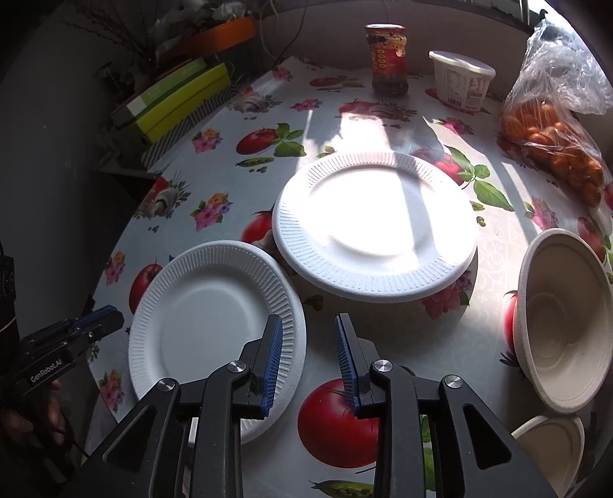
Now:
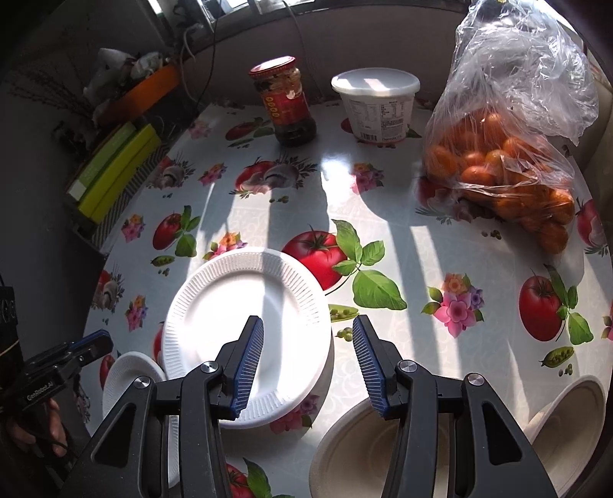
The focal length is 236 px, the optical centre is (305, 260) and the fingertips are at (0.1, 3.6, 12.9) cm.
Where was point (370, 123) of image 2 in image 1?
[459, 91]
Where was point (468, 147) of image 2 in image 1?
[533, 120]
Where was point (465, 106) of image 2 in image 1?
[532, 90]
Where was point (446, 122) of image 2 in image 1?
[520, 97]
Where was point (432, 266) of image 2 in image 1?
[522, 189]
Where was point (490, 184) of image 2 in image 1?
[550, 144]
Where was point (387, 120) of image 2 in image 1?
[472, 91]
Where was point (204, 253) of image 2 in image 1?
[317, 153]
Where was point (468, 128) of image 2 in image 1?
[534, 106]
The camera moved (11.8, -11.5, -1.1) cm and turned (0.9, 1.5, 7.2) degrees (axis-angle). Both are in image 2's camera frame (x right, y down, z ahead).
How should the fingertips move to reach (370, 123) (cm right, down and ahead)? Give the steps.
Same point in image 1: (459, 91)
Lens distortion: too large to triangulate
Depth ≈ 26.1 cm
Right of the camera ≈ 8.4 cm
Down from the camera ≈ -17.8 cm
From the fingertips = (right, down, depth) - fingertips = (8.4, -17.8, 26.1) - (0.1, 3.6, 12.9) = (8.3, -21.4, 13.2) cm
Is that point where the fingertips would close? no
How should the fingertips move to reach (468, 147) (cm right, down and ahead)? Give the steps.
Same point in image 1: (533, 120)
Lens distortion: too large to triangulate
Depth ≈ 18.9 cm
Right of the camera ≈ 17.7 cm
Down from the camera ≈ -12.2 cm
From the fingertips = (right, down, depth) - fingertips = (17.7, -12.2, 18.9) - (0.1, 3.6, 12.9) = (17.6, -15.8, 6.0) cm
Is that point where the fingertips would close? no
